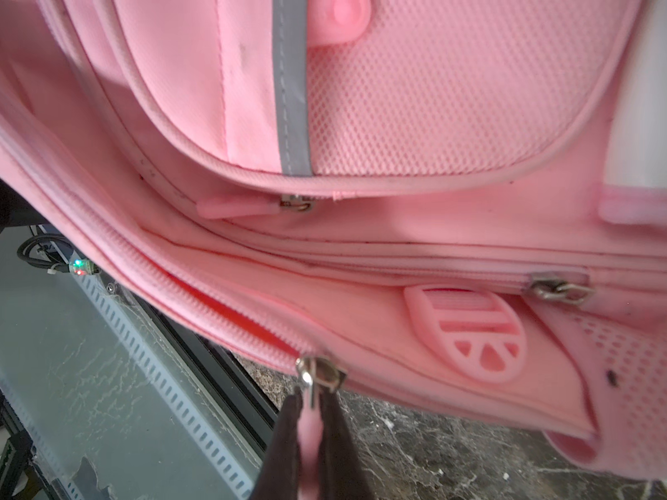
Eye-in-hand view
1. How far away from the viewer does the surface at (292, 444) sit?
Approx. 6.9 cm.
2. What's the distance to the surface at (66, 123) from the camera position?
Approx. 9.1 cm.
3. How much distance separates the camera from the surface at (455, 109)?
Approx. 8.2 cm.
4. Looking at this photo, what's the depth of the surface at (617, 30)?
Approx. 7.9 cm.
